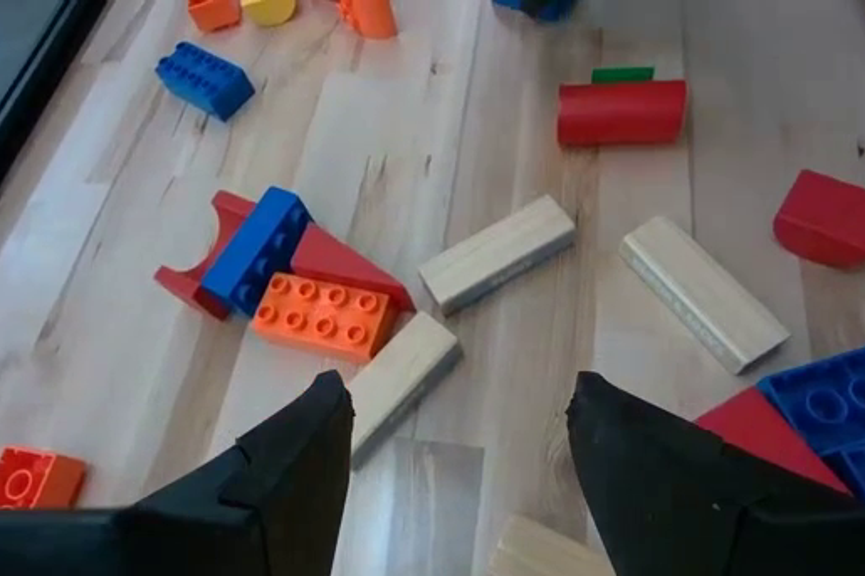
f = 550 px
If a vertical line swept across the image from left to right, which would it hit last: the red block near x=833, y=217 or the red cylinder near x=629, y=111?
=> The red block.
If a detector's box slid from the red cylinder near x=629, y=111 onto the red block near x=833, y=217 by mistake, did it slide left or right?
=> Right.
